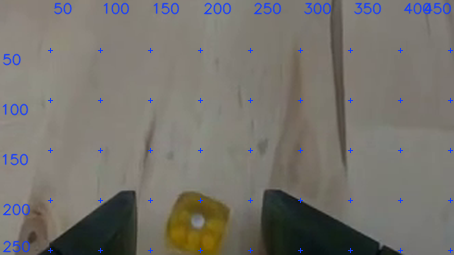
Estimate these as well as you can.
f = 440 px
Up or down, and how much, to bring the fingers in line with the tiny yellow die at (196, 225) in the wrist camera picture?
Down: 0.004 metres
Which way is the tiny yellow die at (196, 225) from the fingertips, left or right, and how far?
Left: 0.002 metres
